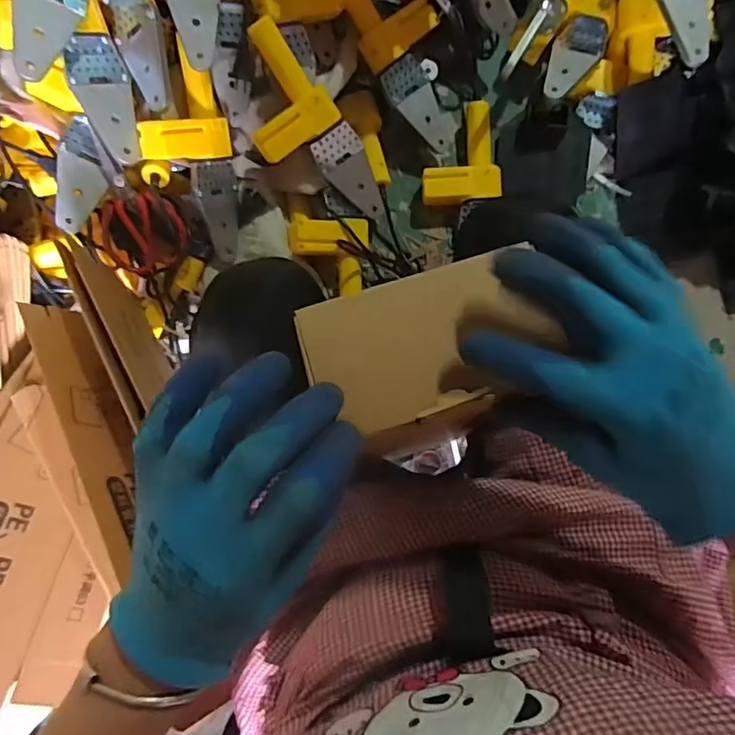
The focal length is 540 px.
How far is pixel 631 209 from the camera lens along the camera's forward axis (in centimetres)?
81.0

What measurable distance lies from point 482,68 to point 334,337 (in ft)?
2.465

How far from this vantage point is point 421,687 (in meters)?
0.295

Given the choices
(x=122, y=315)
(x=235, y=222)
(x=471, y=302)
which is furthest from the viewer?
(x=235, y=222)

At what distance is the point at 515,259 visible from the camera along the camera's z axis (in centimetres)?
24.1

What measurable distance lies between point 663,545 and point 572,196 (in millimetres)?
593

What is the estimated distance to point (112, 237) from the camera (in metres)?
0.739

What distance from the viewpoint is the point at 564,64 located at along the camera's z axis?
76.3 centimetres

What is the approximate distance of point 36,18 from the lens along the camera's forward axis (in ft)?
1.885

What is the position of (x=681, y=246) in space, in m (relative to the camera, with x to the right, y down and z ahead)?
(0.448, -0.172, 0.775)

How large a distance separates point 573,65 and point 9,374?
86.7cm

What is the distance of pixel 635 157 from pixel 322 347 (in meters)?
0.721

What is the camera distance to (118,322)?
0.615 meters

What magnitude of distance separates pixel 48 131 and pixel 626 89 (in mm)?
780

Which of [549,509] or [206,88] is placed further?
[206,88]

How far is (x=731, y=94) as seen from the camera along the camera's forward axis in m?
0.695

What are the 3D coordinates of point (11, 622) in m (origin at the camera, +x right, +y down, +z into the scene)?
(-0.418, 0.300, 0.639)

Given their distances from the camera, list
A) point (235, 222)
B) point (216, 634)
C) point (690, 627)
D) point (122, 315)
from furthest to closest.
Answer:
point (235, 222), point (122, 315), point (690, 627), point (216, 634)

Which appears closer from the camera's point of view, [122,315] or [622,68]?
[122,315]

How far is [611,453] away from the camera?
260 millimetres

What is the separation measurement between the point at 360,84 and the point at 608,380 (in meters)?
0.722

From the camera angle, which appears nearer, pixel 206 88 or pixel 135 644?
pixel 135 644

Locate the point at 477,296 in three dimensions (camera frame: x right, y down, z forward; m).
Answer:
(0.056, -0.036, 0.277)
